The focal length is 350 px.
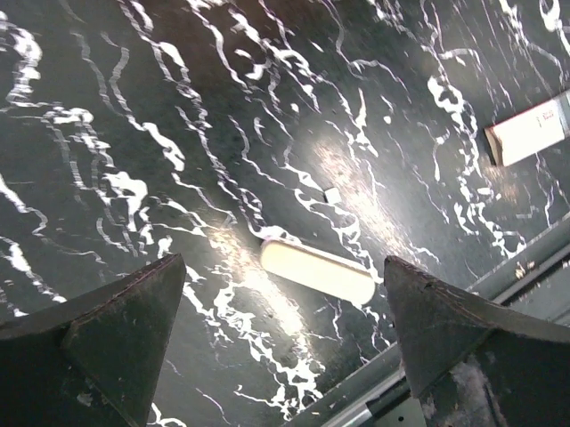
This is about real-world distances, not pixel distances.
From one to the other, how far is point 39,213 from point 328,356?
316 mm

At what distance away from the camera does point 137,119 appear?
31.9 centimetres

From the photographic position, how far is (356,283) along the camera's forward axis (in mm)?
301

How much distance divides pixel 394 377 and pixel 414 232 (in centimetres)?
16.3

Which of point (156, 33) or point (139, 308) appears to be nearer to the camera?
point (139, 308)

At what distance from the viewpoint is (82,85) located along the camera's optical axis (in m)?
0.31

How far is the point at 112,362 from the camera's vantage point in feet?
0.29

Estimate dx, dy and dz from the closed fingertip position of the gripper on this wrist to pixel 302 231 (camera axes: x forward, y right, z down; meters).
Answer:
(0.194, 0.018, -0.005)

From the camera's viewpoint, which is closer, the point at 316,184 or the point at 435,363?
the point at 435,363

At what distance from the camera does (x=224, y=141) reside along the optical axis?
1.074ft

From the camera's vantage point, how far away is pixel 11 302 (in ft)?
1.08

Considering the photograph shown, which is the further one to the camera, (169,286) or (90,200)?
(90,200)

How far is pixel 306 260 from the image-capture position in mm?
303

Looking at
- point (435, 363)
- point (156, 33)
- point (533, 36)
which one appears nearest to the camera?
point (435, 363)

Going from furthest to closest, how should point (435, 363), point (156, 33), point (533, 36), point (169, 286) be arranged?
point (533, 36), point (156, 33), point (169, 286), point (435, 363)

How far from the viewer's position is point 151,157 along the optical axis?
12.75 inches

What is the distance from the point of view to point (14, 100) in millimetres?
309

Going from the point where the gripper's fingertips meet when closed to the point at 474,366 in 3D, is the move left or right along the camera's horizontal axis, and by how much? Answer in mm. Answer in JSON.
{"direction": "right", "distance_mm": 44}

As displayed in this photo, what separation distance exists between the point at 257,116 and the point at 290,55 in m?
0.06

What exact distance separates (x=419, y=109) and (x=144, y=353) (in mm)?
323

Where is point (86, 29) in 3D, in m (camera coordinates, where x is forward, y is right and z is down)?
(0.306, -0.178, -0.167)

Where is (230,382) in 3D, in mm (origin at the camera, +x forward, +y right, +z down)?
(358, -58, 172)

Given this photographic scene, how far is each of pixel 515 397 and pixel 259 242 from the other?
0.940 ft

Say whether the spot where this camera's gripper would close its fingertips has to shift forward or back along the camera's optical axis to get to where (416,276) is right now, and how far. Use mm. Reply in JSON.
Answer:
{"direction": "back", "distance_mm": 35}

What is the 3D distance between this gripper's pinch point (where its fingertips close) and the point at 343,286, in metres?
0.17

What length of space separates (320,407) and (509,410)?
1.145ft

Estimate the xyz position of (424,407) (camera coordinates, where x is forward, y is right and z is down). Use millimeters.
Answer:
(105, 42, 59)
